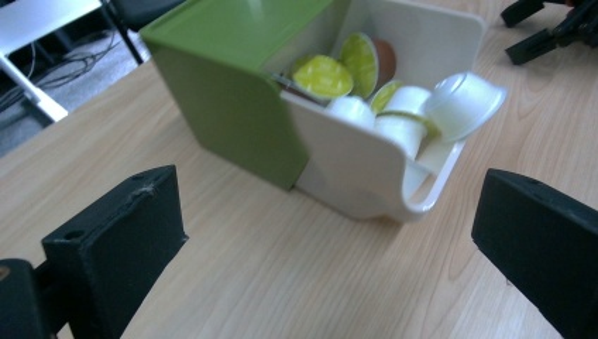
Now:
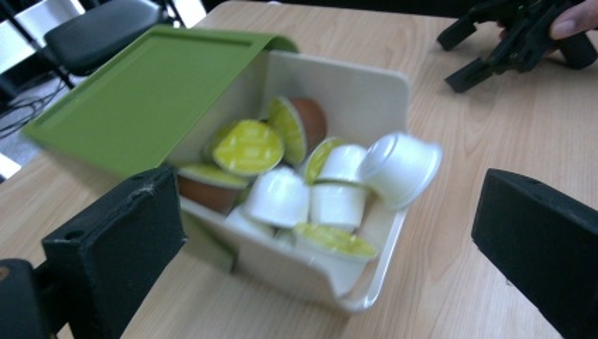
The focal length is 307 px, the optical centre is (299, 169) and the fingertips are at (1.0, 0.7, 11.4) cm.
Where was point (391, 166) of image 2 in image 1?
[457, 98]
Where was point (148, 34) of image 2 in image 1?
out of view
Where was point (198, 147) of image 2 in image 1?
[279, 70]
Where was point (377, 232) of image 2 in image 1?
[432, 162]
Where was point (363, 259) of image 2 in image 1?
[427, 168]
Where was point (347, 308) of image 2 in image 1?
[408, 208]
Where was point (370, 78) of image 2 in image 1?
[448, 21]
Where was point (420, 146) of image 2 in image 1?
[487, 85]
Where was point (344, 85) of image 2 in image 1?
[420, 29]
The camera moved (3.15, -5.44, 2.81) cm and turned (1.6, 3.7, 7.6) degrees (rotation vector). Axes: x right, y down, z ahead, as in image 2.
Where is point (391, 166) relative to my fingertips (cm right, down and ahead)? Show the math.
Same point in image 1: (457, 98)
Lens distortion: small
Without the rotation = (457, 98) rotated by (-1.6, -3.7, -7.6) degrees = (422, 91)
Disparity in y = 91 - 166 = -75 px
Pixels from centre = 91 - 169 = -78 px
Depth = (focal length * move down - pixels from centre * move ahead) / disparity = (307 * (-5.44) - (-78) * 2.81) / (-75) = (-1670.08 - (-219.18)) / (-75) = -1450.9 / (-75) = 19.3 cm
Right of the camera = (x - centre x) * depth / focal length = (391 - 299) * 19.3 / 307 = 5.8 cm
Down from the camera = (y - centre y) * depth / focal length = (166 - 169) * 19.3 / 307 = -0.2 cm
Offset = (right, down, depth) - fingertips = (5.8, -0.2, 19.3) - (1.0, 0.7, 11.4) = (4.8, -0.9, 7.9) cm
Between the fingers? no
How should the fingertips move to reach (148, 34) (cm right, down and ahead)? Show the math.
Same point in image 1: out of view, so can't triangulate
Depth by eye ≈ 25.4 cm
Right of the camera ≈ -12.6 cm
Down from the camera ≈ -11.3 cm
Offset = (right, down, depth) - fingertips = (-12.6, -11.3, 25.4) - (1.0, 0.7, 11.4) = (-13.6, -12.0, 14.0) cm
Between the fingers? no
